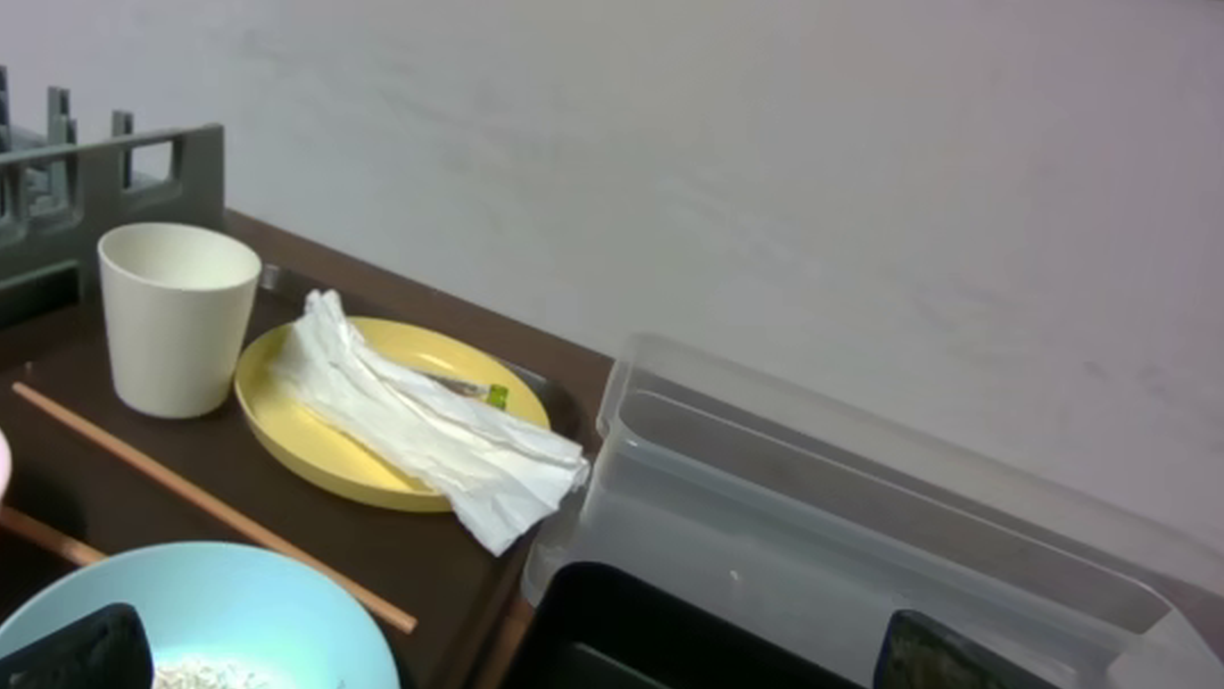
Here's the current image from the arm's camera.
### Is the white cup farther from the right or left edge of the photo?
right

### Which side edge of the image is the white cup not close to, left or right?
right

